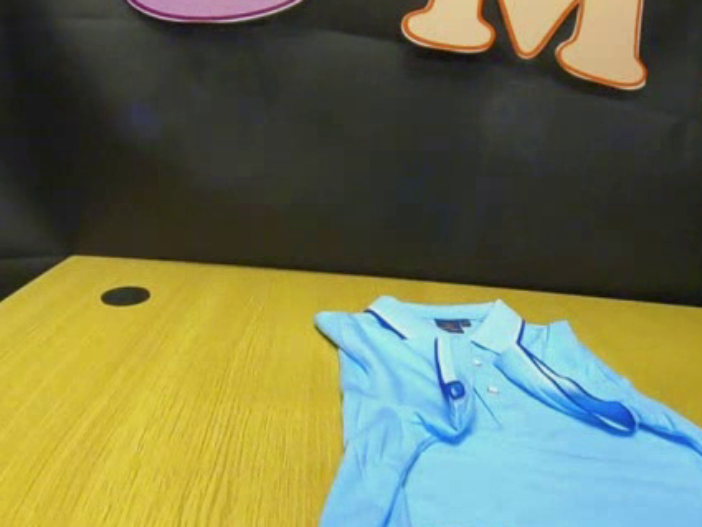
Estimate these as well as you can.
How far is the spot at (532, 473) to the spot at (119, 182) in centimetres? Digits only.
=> 58.5
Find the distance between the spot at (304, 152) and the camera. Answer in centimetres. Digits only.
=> 61.5
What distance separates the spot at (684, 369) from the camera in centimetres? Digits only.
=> 45.0
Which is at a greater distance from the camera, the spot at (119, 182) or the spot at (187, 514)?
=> spot at (119, 182)
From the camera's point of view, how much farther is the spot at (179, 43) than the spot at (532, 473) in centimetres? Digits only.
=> 27.7
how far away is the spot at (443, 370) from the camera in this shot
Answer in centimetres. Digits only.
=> 39.9
